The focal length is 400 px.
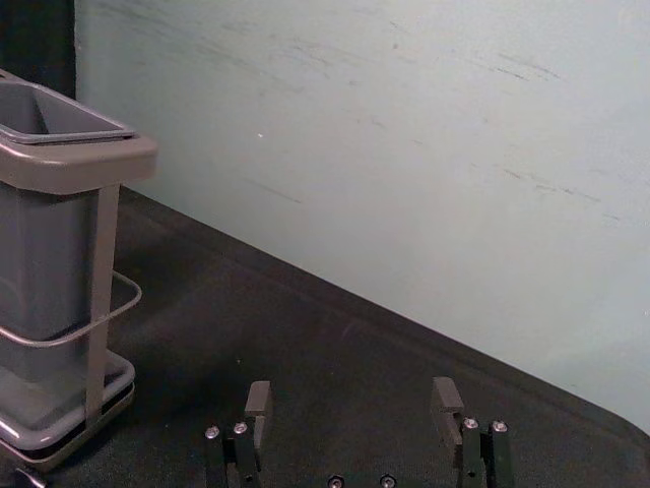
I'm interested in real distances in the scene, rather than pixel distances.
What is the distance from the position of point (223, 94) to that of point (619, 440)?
725 millimetres

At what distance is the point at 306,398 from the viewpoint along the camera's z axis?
11.53 inches

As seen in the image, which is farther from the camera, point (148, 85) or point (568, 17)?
point (148, 85)

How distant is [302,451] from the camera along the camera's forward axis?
25.6cm

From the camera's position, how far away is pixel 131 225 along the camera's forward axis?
41.9cm

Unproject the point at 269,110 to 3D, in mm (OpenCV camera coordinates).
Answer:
(-96, -237, 704)

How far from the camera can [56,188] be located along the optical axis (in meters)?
0.133

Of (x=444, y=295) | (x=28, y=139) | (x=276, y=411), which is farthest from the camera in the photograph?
(x=444, y=295)

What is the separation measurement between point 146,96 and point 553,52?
69.5cm

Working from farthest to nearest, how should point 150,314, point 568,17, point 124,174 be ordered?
point 568,17
point 150,314
point 124,174

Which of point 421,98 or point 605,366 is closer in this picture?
point 421,98

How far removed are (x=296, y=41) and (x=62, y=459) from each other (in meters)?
0.633

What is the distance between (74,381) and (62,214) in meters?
0.098

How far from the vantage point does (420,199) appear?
2.218 feet

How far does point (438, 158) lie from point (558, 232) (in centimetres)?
22.1

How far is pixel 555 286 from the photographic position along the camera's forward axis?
0.658 meters

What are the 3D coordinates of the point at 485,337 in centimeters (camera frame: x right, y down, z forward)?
(29.6, 16.8, 72.9)

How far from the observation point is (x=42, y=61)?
2.413 feet

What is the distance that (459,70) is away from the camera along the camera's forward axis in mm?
590

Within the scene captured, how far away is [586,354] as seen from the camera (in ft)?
2.239

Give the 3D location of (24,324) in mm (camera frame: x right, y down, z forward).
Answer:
(-127, 34, 168)

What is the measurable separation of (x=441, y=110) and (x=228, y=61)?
0.375 metres

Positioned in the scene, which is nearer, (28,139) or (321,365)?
(28,139)
